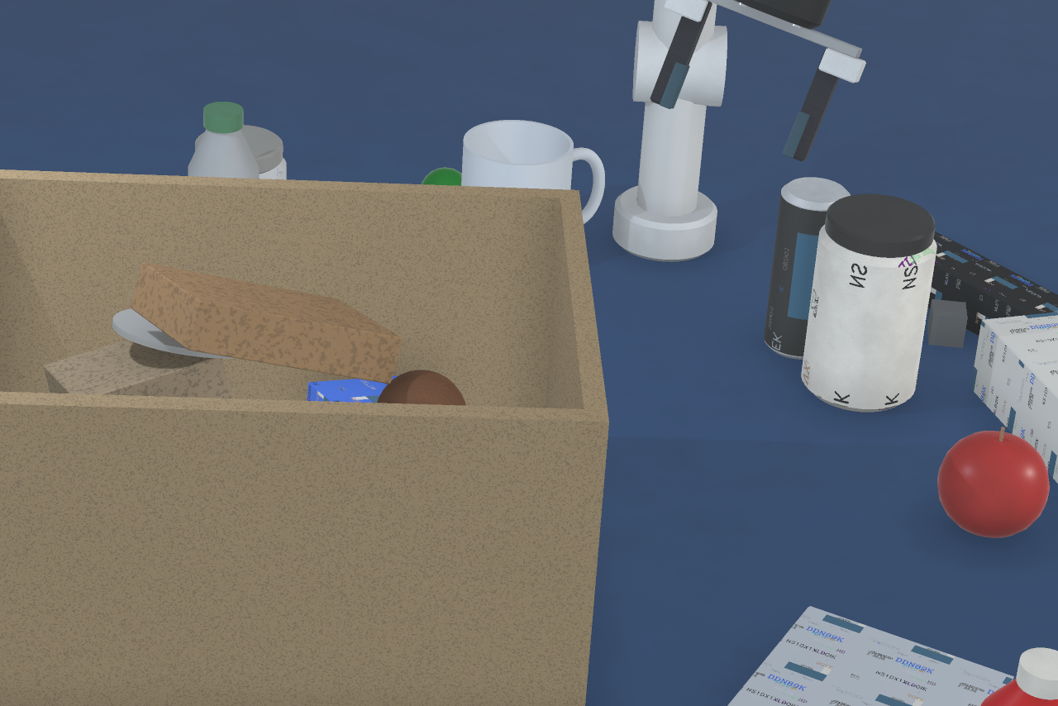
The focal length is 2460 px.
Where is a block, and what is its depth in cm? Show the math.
Location: (947, 323)
Edges: (945, 346), (949, 301)
Size in pixels = sqrt((949 - 945)^2 + (346 - 301)^2) = 45 px
Actual size ≈ 3.6 cm
Distance = focal length * actual size / size in pixels = 2460 * 3.6 / 45 = 196.8 cm
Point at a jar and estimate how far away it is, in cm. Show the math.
Location: (869, 302)
Edges: (856, 411), (883, 195)
Size in pixels = sqrt((883 - 856)^2 + (411 - 195)^2) = 218 px
Actual size ≈ 16.1 cm
Distance = focal length * actual size / size in pixels = 2460 * 16.1 / 218 = 181.7 cm
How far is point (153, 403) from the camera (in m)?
1.355
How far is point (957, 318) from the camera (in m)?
1.920
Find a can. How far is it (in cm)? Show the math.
Location: (796, 261)
Edges: (770, 348), (819, 178)
Size in pixels = sqrt((819 - 770)^2 + (348 - 178)^2) = 177 px
Actual size ≈ 13.8 cm
Distance = focal length * actual size / size in pixels = 2460 * 13.8 / 177 = 191.8 cm
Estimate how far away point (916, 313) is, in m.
1.801
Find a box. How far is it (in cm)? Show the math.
Location: (265, 324)
Edges: (133, 300), (399, 350)
Size in pixels = sqrt((399 - 133)^2 + (350 - 300)^2) = 271 px
Actual size ≈ 16.4 cm
Distance = focal length * actual size / size in pixels = 2460 * 16.4 / 271 = 148.9 cm
